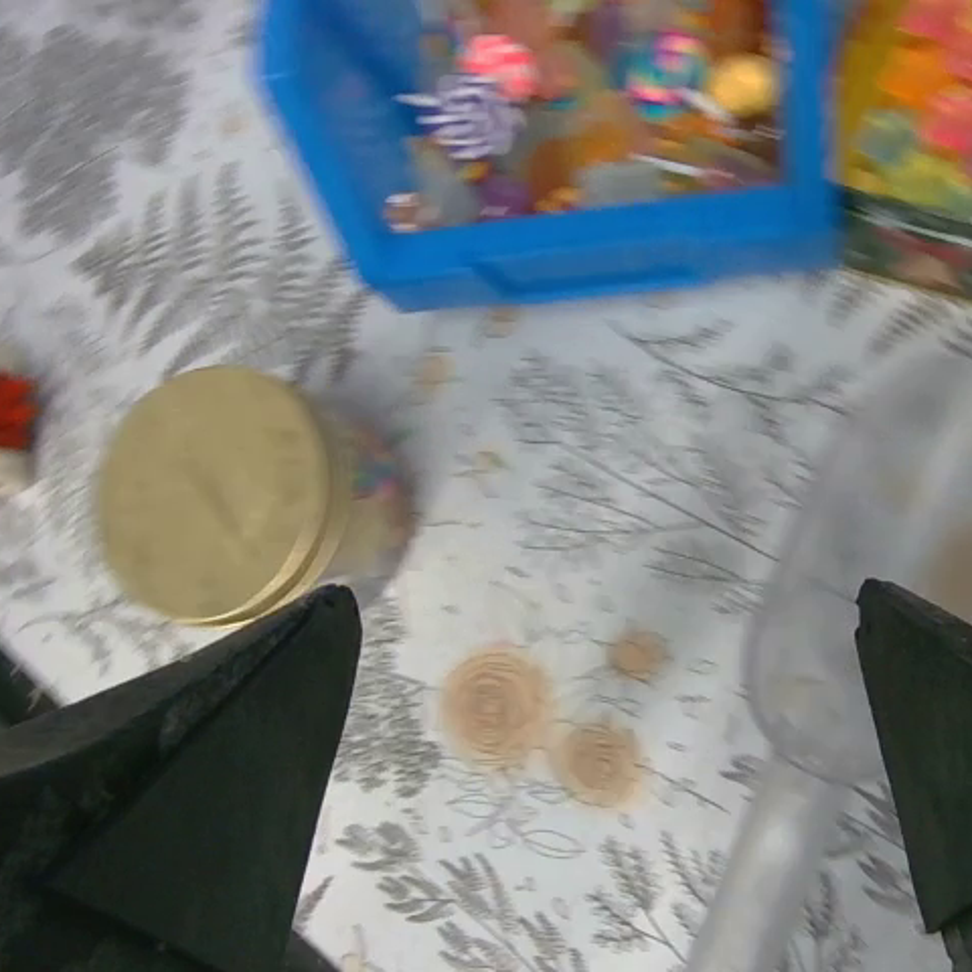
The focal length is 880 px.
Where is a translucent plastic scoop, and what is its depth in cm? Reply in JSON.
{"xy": [950, 444], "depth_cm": 28.2}
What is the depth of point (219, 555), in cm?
26.9
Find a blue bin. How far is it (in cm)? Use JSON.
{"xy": [341, 65], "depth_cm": 25.8}
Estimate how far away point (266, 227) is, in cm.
36.7
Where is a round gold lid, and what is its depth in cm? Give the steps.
Location: (217, 466)
Edges: (214, 369), (214, 622)
Apparent size = 622 − 369 = 253 px
Real size ≈ 8.1 cm
Depth = focal length × real size / apparent size = 880 × 8.1 / 253 = 28.2 cm
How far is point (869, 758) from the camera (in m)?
0.274
